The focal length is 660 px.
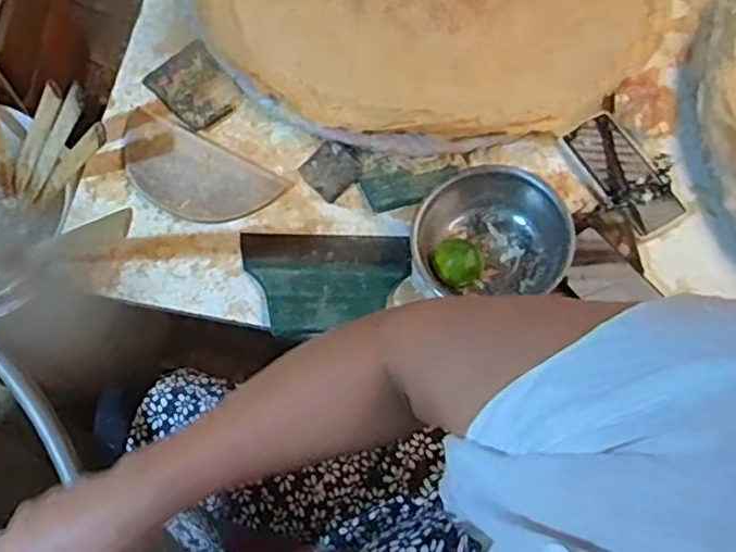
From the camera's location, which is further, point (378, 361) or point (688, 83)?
point (688, 83)

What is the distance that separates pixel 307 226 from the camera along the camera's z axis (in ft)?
2.531

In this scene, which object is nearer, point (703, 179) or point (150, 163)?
point (150, 163)

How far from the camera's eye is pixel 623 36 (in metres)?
0.854

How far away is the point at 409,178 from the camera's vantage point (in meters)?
0.794

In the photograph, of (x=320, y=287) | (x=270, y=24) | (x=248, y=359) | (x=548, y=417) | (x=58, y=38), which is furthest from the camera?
(x=58, y=38)

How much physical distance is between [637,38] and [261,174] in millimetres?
505

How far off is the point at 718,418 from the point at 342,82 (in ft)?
2.213

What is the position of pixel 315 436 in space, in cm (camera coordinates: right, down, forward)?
(-3.2, 9.9, 40.4)

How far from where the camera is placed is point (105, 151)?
77.9 cm

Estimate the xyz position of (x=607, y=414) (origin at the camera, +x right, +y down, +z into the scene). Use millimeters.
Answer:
(83, 48, 234)

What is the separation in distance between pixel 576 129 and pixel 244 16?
44.0 centimetres

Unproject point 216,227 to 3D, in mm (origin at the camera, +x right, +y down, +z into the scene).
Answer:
(-177, -57, 756)

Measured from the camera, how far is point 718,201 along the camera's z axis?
809 millimetres

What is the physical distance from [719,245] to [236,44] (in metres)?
0.635

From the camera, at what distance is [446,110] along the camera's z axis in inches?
31.24

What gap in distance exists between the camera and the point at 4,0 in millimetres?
1143

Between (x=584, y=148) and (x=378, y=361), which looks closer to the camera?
(x=378, y=361)

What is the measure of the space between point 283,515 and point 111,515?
203mm

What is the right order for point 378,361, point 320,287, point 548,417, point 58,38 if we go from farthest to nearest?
point 58,38 → point 320,287 → point 378,361 → point 548,417

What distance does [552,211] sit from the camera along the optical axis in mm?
716

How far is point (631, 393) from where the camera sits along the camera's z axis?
23.0 centimetres

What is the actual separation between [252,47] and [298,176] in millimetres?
175
